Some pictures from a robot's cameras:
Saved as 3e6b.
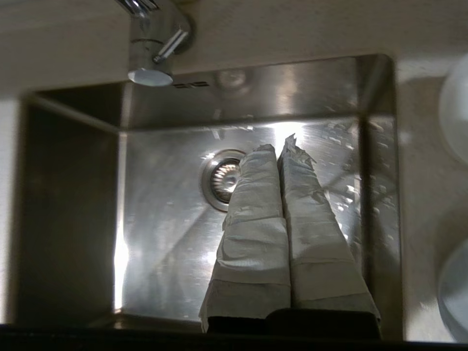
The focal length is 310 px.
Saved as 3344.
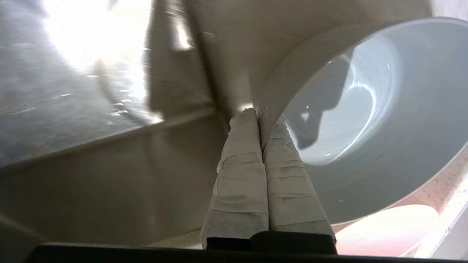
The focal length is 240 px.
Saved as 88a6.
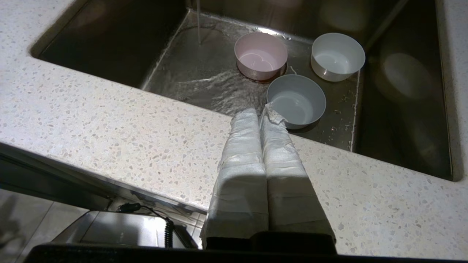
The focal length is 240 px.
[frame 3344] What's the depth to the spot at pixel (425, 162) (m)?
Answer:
0.159
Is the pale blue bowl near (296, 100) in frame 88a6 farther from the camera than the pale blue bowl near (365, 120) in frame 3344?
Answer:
yes
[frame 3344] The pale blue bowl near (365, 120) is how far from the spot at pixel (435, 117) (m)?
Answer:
0.042
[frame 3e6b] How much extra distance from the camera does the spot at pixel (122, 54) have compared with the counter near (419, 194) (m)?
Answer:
0.105
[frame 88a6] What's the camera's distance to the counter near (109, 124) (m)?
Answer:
0.238
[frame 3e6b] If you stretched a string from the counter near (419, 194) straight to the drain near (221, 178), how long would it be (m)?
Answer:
0.355
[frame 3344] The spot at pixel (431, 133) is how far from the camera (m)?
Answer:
0.156
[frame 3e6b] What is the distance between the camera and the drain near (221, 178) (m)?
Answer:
0.588
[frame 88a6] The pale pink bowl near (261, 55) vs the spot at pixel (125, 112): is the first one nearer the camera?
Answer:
no
